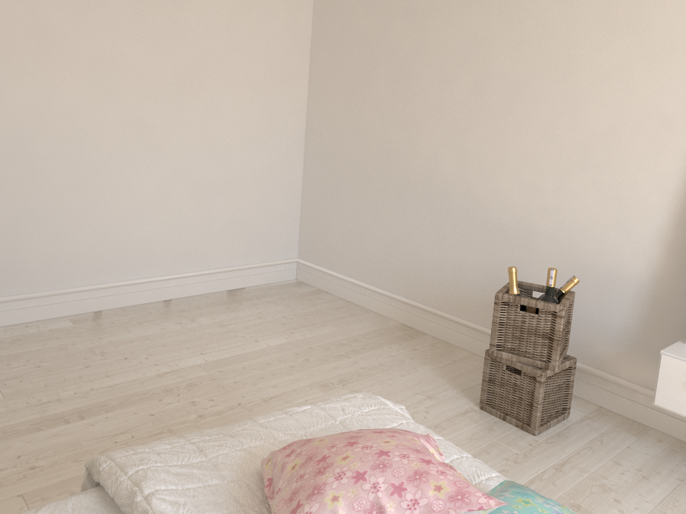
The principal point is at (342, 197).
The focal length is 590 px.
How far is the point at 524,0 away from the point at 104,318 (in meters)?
2.79

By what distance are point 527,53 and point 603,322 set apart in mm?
1313

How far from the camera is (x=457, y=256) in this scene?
128 inches

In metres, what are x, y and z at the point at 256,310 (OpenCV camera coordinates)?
(-0.53, 0.69, 3.62)

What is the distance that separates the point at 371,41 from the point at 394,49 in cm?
22

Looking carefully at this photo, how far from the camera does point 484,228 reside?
3107 millimetres

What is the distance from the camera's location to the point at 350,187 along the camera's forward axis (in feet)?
12.7

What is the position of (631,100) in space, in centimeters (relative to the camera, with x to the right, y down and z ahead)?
(123, -41, 252)

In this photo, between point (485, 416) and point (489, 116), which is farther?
point (489, 116)

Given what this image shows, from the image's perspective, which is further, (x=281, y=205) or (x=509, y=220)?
(x=281, y=205)

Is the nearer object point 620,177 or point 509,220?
point 620,177

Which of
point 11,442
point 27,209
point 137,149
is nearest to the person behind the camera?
point 11,442

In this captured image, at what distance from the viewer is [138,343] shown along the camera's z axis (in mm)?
2990

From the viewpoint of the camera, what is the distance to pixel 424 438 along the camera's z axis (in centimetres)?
114

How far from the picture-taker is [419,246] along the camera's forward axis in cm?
345

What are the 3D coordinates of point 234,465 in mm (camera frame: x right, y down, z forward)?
(-213, 527, 1161)

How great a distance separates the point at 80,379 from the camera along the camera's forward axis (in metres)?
2.57

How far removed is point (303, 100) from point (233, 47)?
2.13 ft

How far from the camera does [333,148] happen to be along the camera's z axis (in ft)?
13.1

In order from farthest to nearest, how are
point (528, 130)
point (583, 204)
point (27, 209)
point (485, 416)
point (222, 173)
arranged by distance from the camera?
point (222, 173), point (27, 209), point (528, 130), point (583, 204), point (485, 416)

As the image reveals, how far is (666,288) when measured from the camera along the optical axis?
2.45 meters

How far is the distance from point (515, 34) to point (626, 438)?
74.3 inches

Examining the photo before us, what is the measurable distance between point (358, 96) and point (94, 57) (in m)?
1.57
